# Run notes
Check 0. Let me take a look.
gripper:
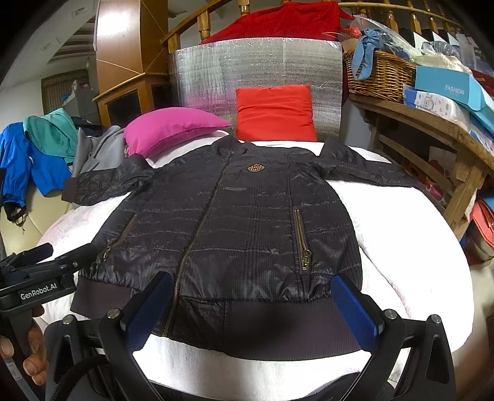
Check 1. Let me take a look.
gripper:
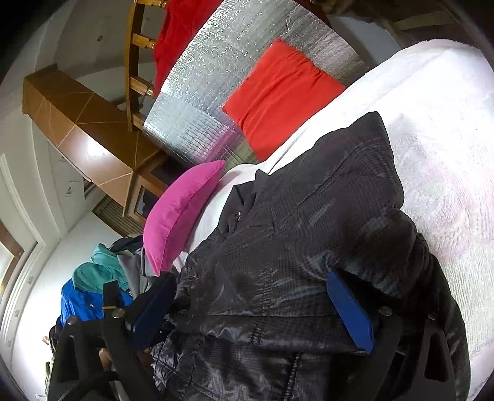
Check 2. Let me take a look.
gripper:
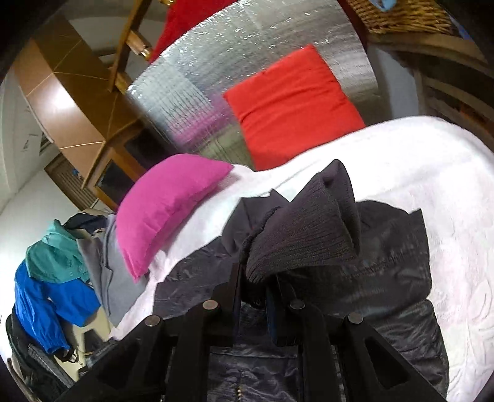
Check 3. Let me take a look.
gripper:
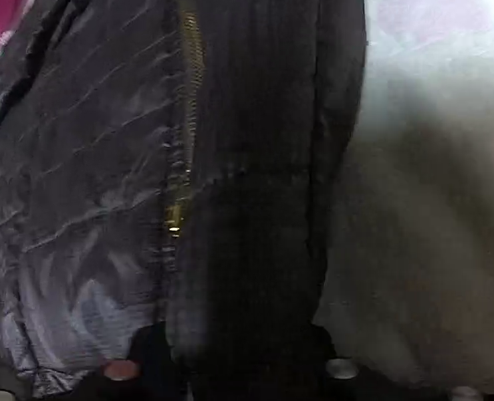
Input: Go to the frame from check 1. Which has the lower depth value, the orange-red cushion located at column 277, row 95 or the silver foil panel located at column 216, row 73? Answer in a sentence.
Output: Looking at the orange-red cushion located at column 277, row 95 and the silver foil panel located at column 216, row 73, what sits nearer the lens is the orange-red cushion.
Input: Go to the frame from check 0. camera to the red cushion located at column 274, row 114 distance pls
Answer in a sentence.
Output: The z-distance from the camera to the red cushion located at column 274, row 114 is 816 mm.
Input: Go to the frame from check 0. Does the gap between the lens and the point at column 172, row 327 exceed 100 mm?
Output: Yes
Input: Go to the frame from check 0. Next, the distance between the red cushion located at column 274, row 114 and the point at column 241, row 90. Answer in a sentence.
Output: The direct distance between the red cushion located at column 274, row 114 and the point at column 241, row 90 works out to 256 mm.
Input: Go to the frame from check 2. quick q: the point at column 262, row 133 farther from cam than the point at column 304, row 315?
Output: Yes
